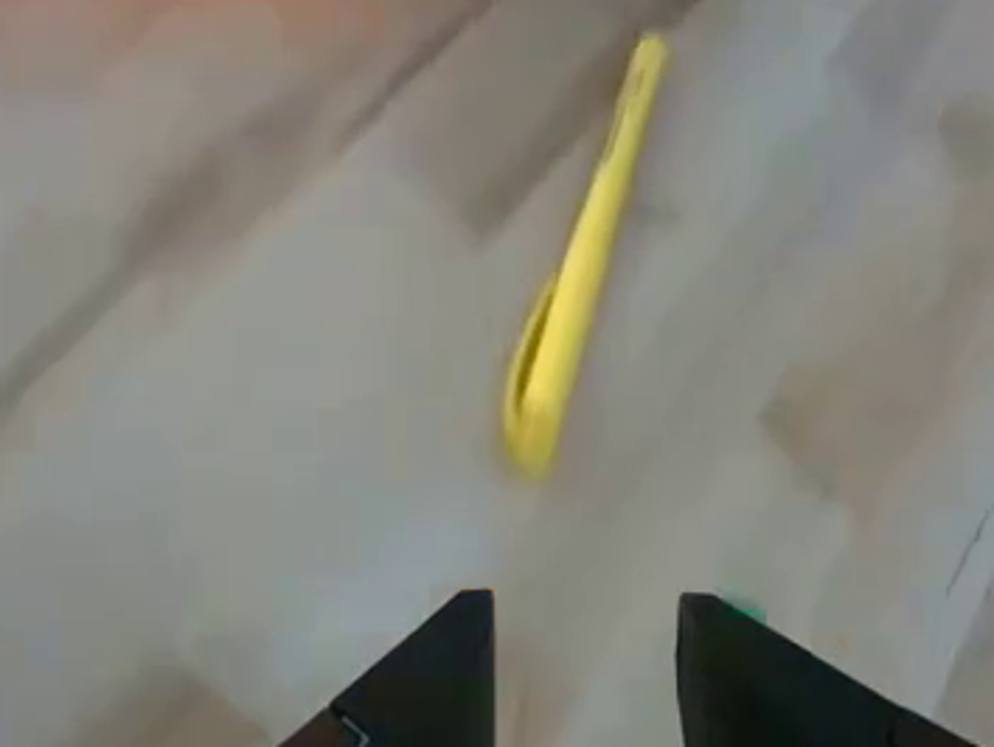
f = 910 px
Question: Quick check: fingertips to the yellow pen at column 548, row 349, along the approach axis, how far?
Answer: 12.9 centimetres in the pointing direction.

